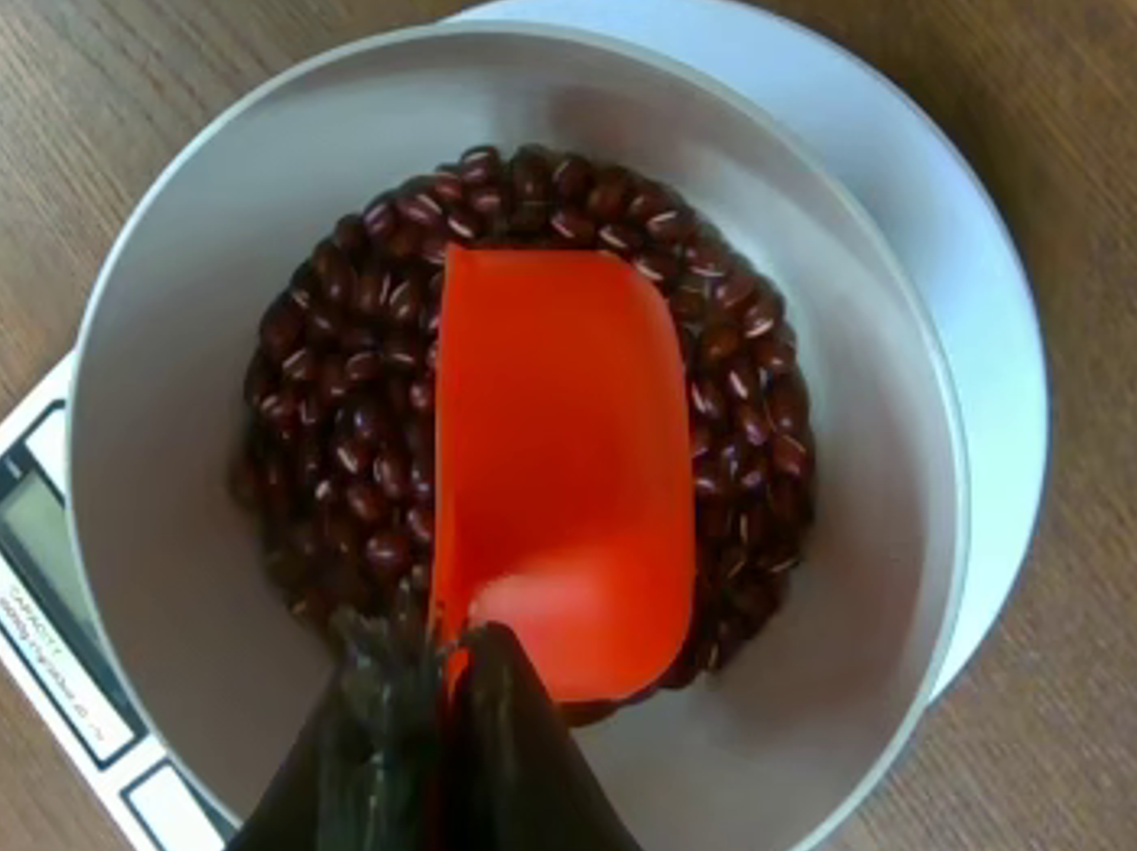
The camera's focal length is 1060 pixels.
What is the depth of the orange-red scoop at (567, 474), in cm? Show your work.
True span ≈ 2.7 cm
Edges: (438, 472), (691, 477)
Span in the image = √((691 − 438)² + (477 − 472)²) = 253 px
Depth = focal length × true span ÷ span in the image = 1060 × 2.7 ÷ 253 = 11.3 cm
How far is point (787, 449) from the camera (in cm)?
16.5
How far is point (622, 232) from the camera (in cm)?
17.0
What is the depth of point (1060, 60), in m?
0.193
